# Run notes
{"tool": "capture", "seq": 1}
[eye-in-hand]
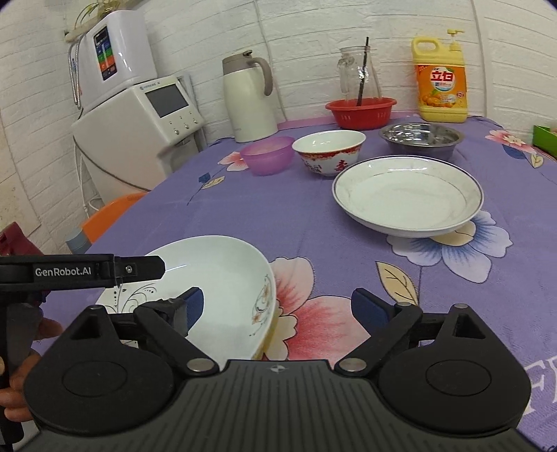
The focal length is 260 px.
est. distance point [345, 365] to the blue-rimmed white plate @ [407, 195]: 0.280 meters
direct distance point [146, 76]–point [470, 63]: 1.002 meters
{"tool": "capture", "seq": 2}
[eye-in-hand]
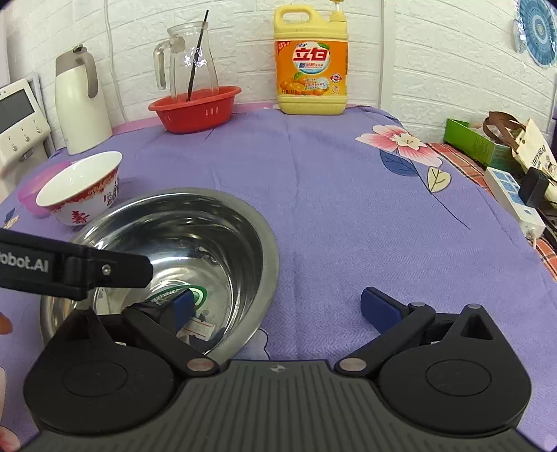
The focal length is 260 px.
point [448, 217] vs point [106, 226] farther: point [448, 217]
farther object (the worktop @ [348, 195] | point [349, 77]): point [349, 77]
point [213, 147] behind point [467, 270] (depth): 0.208 meters
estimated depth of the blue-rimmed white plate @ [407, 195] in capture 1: 0.288 meters
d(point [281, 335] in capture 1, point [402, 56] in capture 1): 0.775 meters
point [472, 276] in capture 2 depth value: 0.154 meters
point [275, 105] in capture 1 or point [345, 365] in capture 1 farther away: point [275, 105] in capture 1
